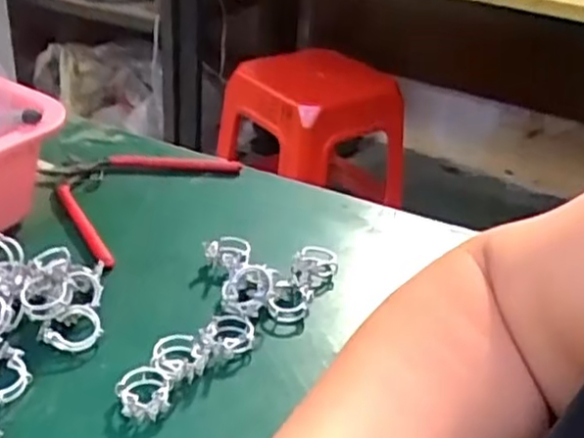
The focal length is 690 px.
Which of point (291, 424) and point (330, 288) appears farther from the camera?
point (330, 288)

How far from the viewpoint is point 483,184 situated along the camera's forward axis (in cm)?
209.5

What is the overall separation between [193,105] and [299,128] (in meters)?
0.272

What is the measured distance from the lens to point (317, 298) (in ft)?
1.392

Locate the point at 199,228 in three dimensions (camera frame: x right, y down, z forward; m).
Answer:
(-0.064, 0.007, 0.480)

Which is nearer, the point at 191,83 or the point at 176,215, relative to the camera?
the point at 176,215

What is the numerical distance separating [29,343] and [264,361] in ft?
0.411

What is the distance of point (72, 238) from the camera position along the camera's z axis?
0.459 metres

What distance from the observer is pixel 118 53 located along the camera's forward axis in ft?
6.390

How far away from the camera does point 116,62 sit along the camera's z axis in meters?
1.965

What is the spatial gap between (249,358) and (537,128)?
183.6 centimetres

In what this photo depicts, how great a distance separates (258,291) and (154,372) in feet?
0.273

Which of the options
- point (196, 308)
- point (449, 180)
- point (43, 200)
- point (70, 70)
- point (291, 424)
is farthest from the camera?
point (449, 180)

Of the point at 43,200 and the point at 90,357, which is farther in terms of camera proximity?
the point at 43,200

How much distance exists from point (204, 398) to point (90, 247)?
14.7 cm

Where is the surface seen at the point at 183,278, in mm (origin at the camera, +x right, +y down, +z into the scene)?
(-67, 37, 433)

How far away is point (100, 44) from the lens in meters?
1.921

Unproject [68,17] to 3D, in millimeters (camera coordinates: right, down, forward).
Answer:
(-571, -515, 1780)

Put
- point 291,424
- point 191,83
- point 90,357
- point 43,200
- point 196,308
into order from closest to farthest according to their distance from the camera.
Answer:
point 291,424 → point 90,357 → point 196,308 → point 43,200 → point 191,83

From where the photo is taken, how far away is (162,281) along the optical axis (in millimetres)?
425

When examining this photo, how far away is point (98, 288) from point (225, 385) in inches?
3.87

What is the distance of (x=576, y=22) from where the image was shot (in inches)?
38.94

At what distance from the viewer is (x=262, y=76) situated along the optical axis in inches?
54.75
